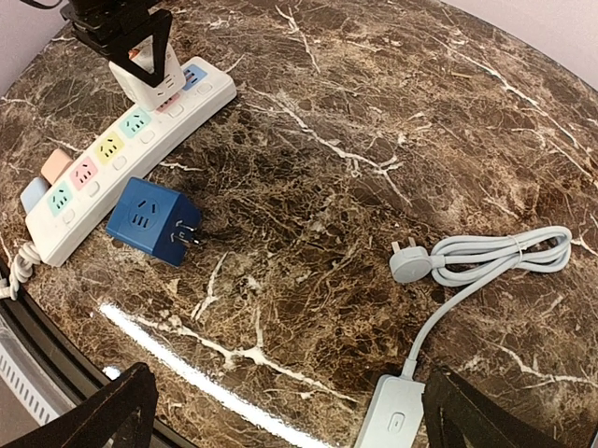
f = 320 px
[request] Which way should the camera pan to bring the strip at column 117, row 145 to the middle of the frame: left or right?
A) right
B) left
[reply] B
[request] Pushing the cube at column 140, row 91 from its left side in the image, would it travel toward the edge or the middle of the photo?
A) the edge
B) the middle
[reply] B
